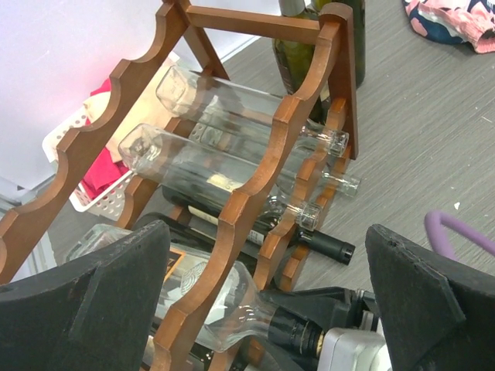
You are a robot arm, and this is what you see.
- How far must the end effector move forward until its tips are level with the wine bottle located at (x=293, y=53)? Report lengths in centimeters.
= 31.1
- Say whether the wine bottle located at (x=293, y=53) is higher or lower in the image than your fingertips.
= higher
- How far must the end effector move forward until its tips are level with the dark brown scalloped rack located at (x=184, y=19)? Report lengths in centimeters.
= 33.3
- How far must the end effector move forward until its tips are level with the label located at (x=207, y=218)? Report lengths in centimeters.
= 19.9
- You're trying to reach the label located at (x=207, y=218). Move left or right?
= left
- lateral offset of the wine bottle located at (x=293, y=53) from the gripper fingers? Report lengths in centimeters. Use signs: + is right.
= 2.9
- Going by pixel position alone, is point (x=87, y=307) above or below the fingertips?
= below
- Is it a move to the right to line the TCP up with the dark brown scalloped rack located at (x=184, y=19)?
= no
